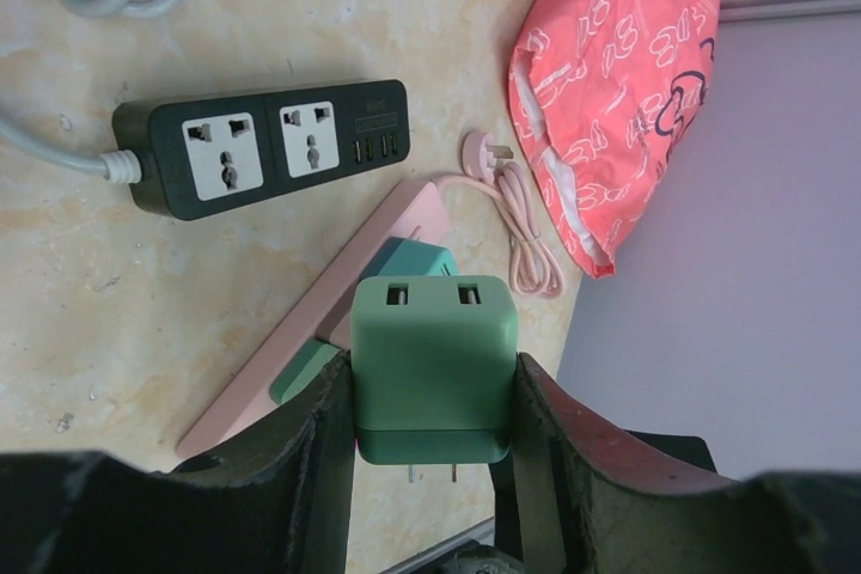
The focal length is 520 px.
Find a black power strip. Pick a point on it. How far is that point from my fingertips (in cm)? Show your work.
Where the fingertips would meet: pixel (434, 354), depth ≈ 14.9 cm
Black power strip: pixel (233, 150), depth ≈ 23.1 cm
Forward = object depth - fingertip depth = 23.1 - 14.9 = 8.2 cm
Right of the fingertips ≈ -9.0 cm
Down from the fingertips ≈ -8.1 cm
Straight-line distance = √(forward² + right² + down²) = √(8.2² + (-9.0)² + (-8.1)²) = 14.6 cm
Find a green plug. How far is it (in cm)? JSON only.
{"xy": [434, 323], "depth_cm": 12.1}
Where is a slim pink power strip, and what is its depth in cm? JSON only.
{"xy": [409, 215], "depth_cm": 34.3}
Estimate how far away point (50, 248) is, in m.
0.209
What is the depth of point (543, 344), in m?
0.651
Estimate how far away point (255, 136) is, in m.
0.238
